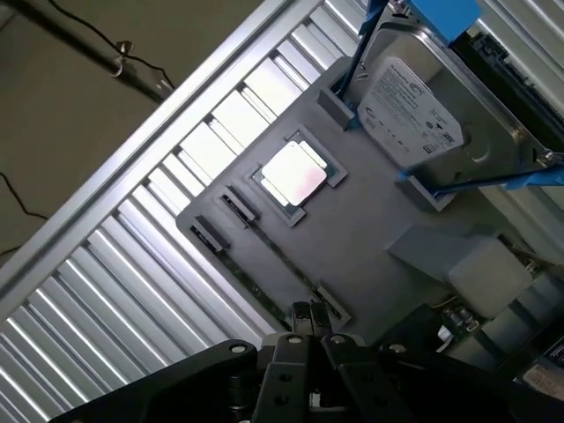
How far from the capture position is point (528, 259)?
21.4cm

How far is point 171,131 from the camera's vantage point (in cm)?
30.7

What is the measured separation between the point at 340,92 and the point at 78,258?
0.270 meters

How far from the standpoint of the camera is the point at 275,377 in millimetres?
86

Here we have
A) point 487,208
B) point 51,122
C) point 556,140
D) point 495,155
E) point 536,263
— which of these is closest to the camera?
point 556,140

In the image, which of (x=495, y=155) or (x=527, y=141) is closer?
(x=527, y=141)

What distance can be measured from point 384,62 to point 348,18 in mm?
145

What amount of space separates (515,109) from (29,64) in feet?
4.771

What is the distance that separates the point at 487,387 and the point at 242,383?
6.3 centimetres

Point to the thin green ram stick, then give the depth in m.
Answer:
(283,257), 0.295 m

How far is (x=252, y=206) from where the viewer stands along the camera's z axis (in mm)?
294

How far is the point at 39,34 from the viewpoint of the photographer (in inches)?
45.05

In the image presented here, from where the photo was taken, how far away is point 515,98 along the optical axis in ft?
0.459

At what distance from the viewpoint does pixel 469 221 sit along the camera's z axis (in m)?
0.287

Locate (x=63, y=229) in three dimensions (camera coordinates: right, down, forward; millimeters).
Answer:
(-199, 13, 315)

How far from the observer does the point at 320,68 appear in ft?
0.976

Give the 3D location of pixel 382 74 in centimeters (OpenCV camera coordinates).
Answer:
(5.6, -7.8, 19.1)

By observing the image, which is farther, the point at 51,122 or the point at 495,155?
the point at 51,122

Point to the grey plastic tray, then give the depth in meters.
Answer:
(371, 225), 0.290 meters
